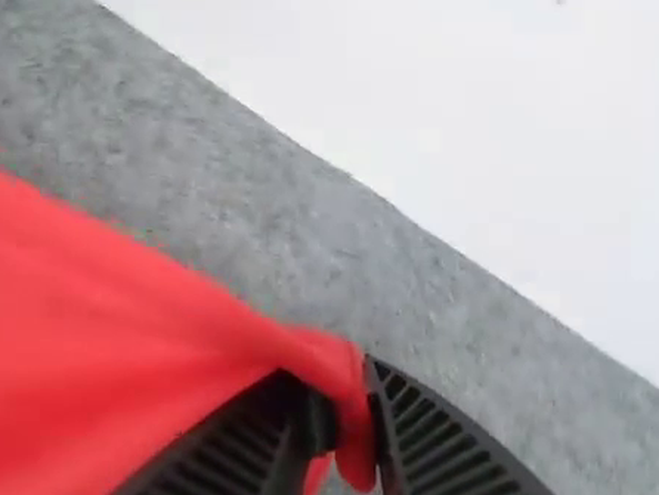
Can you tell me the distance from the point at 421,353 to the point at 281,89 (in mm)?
133

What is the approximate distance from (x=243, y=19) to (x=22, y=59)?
8.6 centimetres

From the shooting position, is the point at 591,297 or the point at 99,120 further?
the point at 591,297

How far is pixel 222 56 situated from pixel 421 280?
5.30 inches

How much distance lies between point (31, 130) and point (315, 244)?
0.114 metres

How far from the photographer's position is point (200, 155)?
27.5cm

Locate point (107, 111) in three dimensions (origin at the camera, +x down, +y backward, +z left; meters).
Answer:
(-0.052, -0.262, 0.085)

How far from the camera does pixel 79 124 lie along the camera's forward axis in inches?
10.01

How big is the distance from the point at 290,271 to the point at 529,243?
11.9cm

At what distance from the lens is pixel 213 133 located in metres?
0.282

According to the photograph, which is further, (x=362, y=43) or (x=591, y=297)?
(x=591, y=297)

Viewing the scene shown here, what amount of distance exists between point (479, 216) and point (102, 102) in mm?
170

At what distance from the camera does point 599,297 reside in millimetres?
322

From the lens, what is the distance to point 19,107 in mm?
245

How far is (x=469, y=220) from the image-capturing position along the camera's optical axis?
12.43 inches

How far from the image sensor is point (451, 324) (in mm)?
308

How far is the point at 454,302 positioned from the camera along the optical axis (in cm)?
31.4

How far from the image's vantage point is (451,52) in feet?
0.855

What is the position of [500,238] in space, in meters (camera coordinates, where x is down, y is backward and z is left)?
(-0.004, -0.317, -0.083)

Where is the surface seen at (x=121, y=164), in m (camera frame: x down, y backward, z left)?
(-0.031, -0.257, 0.077)
